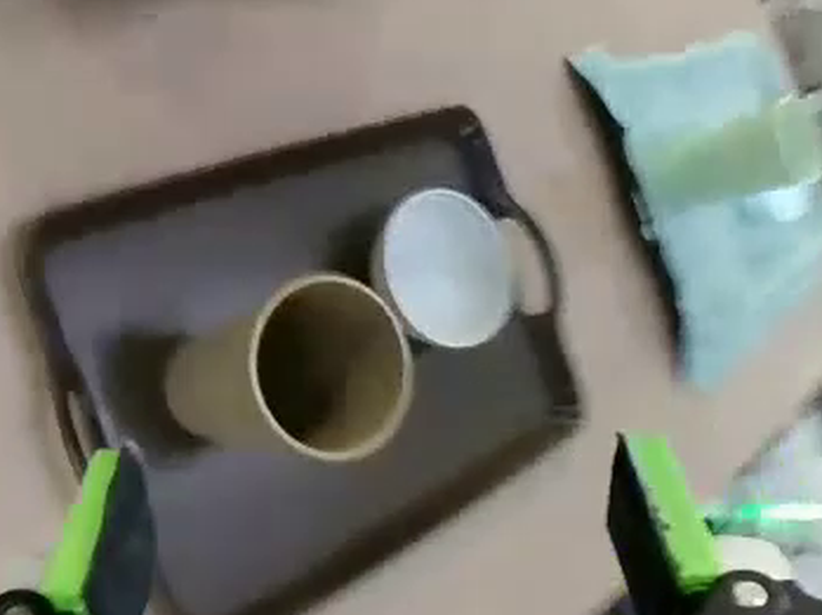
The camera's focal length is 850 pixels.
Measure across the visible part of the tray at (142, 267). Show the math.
Actual size ≈ 29.1 cm
Edges: (207, 170), (414, 537)
Apparent size = √((414 - 207)² + (537 - 170)²) = 421 px
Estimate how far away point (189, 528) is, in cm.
49.0
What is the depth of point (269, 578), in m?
0.51
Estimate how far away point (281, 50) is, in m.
0.61
